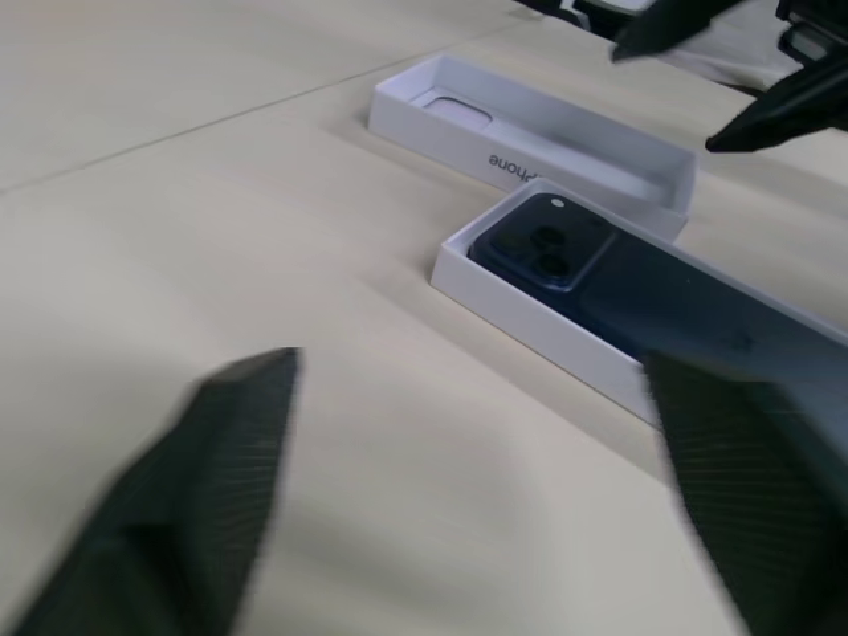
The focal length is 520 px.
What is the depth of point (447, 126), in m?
0.276
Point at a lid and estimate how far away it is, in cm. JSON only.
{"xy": [530, 138], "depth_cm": 33.0}
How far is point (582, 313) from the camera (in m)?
0.188
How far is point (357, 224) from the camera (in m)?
0.226
